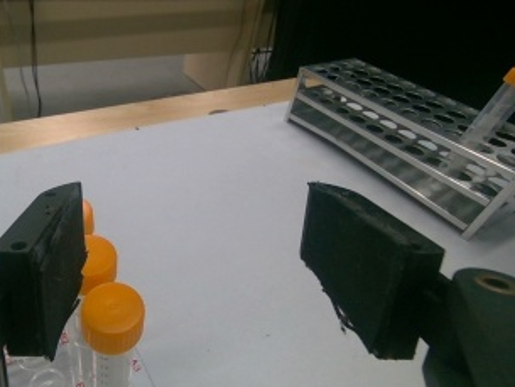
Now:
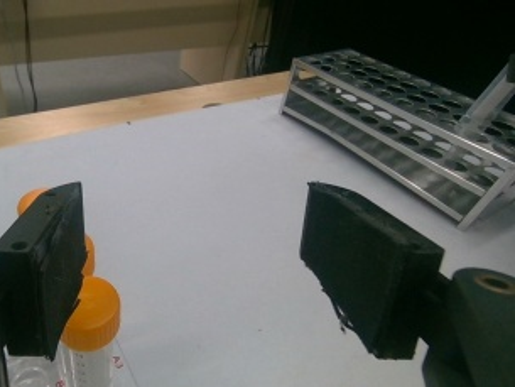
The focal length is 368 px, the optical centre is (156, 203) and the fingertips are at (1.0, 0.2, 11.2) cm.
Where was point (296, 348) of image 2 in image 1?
[302, 352]
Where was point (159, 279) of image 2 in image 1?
[170, 284]
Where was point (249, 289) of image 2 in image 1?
[257, 294]
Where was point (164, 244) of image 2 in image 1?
[175, 249]
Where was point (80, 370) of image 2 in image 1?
[103, 373]
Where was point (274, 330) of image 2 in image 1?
[281, 334]
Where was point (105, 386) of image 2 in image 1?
out of view
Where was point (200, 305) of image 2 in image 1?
[210, 309]
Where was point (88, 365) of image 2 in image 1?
[111, 368]
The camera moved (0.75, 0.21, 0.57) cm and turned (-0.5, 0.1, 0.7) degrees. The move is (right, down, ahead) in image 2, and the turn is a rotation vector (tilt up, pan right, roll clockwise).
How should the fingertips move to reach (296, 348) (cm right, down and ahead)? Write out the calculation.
In image 1: (302, 352)
Lens distortion: small
Corrected for the turn = (302, 352) rotated by (0.5, -0.1, -0.7) degrees = (303, 346)
Shift in x = 303 - 296 = 7 px, too small to triangulate
Depth by eye ≈ 23.5 cm
Right of the camera ≈ 9.0 cm
Down from the camera ≈ 9.4 cm
From the fingertips = (right, down, depth) - fingertips = (9.0, 9.4, 23.5) - (1.0, 0.2, 11.2) = (8.0, 9.2, 12.3) cm
Between the fingers? no
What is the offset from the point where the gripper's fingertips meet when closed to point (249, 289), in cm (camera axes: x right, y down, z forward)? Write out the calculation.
In image 1: (257, 294)
Lens distortion: small
Corrected for the turn = (257, 294) rotated by (0.5, -0.1, -0.7) degrees = (257, 289)
Shift in x = 257 - 249 = 8 px, too small to triangulate
Depth by eye ≈ 26.8 cm
Right of the camera = (x - centre x) · depth / focal length = (249 - 156) · 26.8 / 368 = 6.8 cm
Down from the camera = (y - centre y) · depth / focal length = (289 - 203) · 26.8 / 368 = 6.3 cm
From the fingertips = (right, down, depth) - fingertips = (6.8, 6.3, 26.8) - (1.0, 0.2, 11.2) = (5.8, 6.1, 15.6) cm
Between the fingers? no
